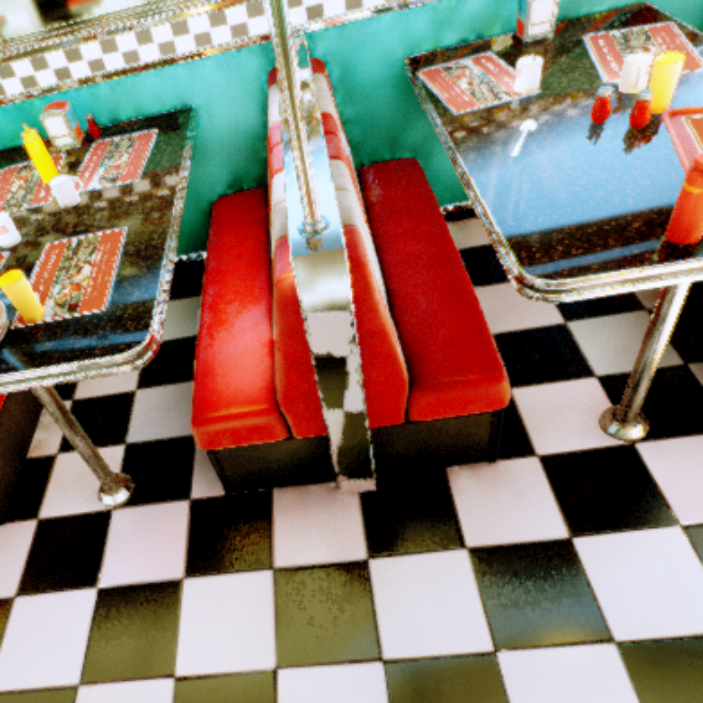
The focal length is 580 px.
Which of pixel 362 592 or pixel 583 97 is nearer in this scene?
pixel 362 592

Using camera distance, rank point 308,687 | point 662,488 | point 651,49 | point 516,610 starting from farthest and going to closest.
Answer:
point 651,49, point 662,488, point 516,610, point 308,687

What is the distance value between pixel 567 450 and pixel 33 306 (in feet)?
6.28

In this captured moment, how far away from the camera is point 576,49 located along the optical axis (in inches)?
99.1

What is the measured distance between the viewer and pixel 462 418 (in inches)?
80.2

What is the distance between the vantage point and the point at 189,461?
2352mm

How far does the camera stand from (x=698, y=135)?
6.27 ft

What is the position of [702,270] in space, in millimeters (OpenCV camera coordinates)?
(830, -189, 1560)

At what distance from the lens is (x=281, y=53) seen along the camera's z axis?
119 cm

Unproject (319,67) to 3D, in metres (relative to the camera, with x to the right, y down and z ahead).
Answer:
(-0.16, -1.23, 2.58)

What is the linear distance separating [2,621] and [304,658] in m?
1.14

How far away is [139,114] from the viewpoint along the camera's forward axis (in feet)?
8.92

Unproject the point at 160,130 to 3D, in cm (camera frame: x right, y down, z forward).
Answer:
(-88, -100, 257)

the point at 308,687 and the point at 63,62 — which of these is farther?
the point at 63,62

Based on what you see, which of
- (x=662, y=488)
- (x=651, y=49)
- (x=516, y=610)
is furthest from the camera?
(x=651, y=49)

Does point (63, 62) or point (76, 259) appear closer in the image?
point (76, 259)

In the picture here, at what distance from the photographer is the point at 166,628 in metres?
1.85

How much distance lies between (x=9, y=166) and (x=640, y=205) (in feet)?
8.37

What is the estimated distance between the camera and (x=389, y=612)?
185 centimetres

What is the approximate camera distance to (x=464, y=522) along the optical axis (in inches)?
81.3

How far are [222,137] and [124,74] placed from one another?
52 cm

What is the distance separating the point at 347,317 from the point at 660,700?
1.34 metres

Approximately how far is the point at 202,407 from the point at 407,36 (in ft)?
6.25
